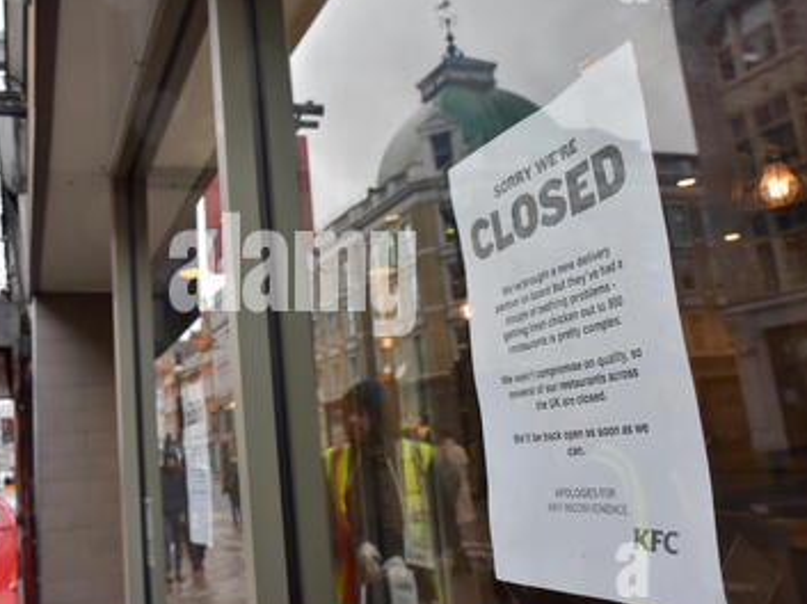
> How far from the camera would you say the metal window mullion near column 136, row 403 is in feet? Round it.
about 10ft
